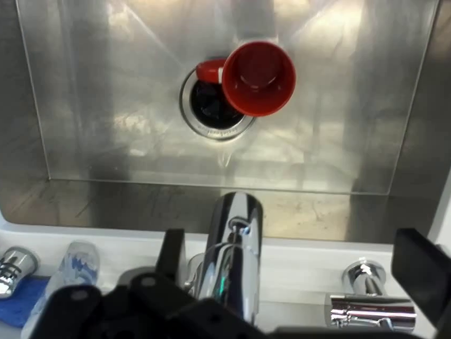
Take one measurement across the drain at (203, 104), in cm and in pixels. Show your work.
Real span ≈ 11.3 cm
Opposite edges: (183, 84), (235, 136)
Span in the image = sqrt((235 - 183)^2 + (136 - 84)^2) = 74 px
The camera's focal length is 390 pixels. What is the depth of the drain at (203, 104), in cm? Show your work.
Distance from the camera = focal length * real span / span in the image = 390 * 11.3 / 74 = 59.6 cm
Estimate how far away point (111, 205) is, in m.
0.588
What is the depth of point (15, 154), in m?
0.549
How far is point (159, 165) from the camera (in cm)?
64.4
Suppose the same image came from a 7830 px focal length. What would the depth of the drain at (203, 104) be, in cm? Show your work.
Distance from the camera = focal length * real span / span in the image = 7830 * 11.3 / 74 = 1195.7 cm
